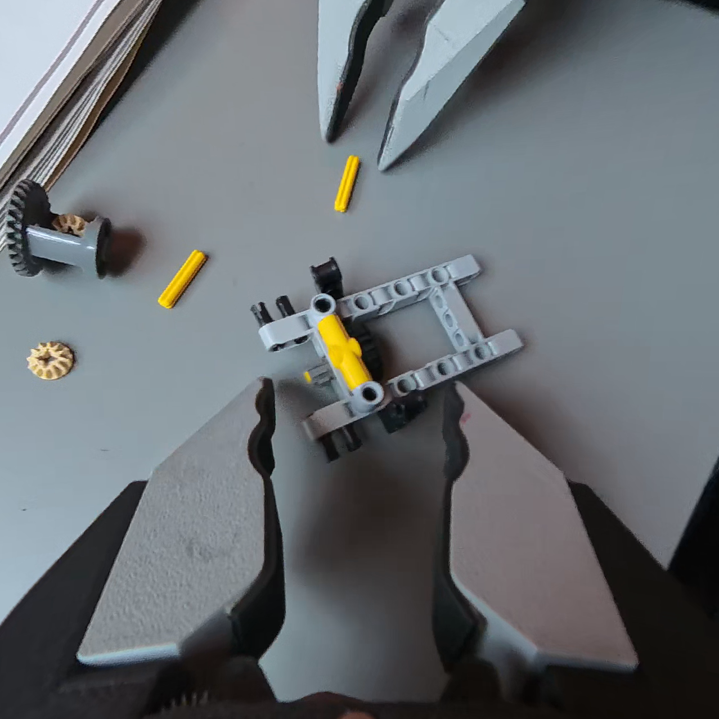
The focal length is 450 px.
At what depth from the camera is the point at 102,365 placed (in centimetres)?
15.3

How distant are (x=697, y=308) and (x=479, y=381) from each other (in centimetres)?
10.1

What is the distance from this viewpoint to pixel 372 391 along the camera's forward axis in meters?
0.142

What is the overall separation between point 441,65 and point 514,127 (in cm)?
5.7

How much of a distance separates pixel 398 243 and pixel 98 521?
14.2 centimetres

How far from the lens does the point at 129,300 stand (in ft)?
0.533

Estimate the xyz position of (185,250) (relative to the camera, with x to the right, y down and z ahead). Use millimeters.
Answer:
(-63, -37, 172)

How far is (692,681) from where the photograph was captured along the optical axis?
53mm

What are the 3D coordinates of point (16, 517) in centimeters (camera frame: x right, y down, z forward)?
(-10.6, 5.0, 13.4)

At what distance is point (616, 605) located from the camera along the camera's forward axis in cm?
6.3

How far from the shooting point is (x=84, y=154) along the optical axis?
0.589ft

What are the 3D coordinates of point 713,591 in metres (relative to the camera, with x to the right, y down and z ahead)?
(0.171, 0.114, 0.204)

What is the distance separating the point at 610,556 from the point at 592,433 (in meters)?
0.106

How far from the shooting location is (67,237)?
14.6 cm

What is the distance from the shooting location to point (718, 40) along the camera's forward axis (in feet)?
0.795

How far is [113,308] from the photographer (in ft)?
0.528
